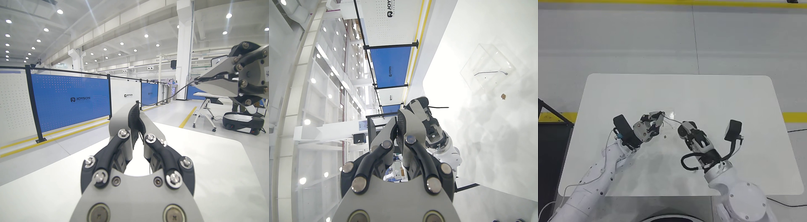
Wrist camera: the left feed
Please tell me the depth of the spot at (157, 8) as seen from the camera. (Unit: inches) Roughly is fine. 137
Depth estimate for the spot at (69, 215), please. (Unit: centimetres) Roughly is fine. 19
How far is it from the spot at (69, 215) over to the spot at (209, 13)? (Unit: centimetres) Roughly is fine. 589
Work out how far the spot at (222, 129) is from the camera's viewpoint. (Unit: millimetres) 2015
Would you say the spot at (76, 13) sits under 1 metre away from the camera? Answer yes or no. no
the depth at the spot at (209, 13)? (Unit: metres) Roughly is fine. 3.43
